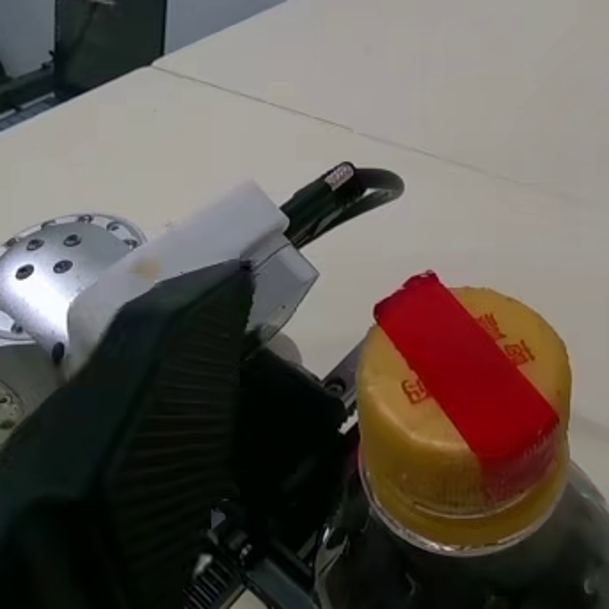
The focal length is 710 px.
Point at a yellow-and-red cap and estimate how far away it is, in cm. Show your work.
Location: (466, 387)
Opposite edges: (457, 544), (469, 288)
Size in the image = √((469 - 457)² + (544 - 288)²) = 256 px
Actual size ≈ 3.3 cm
Depth = focal length · actual size / size in the image = 710 · 3.3 / 256 = 9.2 cm
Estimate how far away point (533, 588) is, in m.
0.097
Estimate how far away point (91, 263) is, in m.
0.218
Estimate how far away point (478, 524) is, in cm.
8.8
